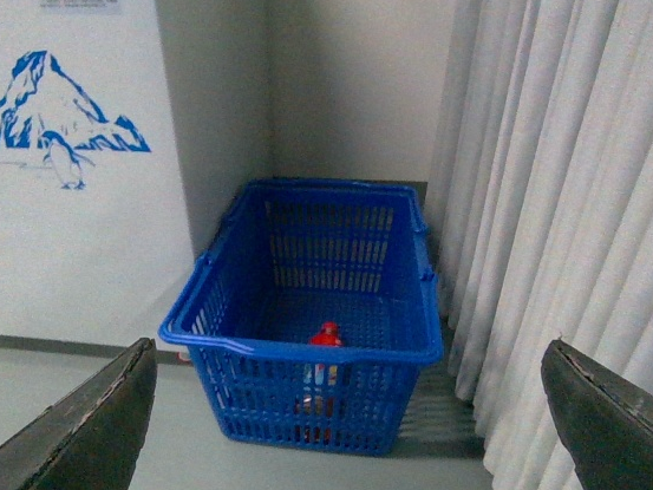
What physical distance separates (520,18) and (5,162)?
2.240 feet

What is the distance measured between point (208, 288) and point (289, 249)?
12.49 inches

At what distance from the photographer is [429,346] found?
558 millimetres

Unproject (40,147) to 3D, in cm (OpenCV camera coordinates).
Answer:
(-37.7, -13.0, 60.4)

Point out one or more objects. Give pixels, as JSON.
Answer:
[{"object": "drink", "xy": [328, 343]}, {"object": "blue basket", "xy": [283, 350]}]

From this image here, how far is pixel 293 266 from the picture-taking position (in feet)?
3.249

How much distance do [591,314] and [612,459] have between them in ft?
1.239

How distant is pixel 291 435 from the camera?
0.713 m

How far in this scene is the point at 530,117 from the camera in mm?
531

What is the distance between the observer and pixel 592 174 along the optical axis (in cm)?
42.0

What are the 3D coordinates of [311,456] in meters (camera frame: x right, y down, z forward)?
(-0.024, 0.329, 0.724)

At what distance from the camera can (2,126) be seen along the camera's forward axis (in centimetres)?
59.1

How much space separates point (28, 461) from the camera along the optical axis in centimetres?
6.4

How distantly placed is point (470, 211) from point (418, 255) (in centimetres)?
14.8

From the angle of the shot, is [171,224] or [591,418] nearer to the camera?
[591,418]

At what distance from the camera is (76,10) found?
1.722 feet

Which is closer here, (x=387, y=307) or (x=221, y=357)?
(x=221, y=357)

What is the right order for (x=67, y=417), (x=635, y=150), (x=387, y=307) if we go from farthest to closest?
(x=387, y=307)
(x=635, y=150)
(x=67, y=417)
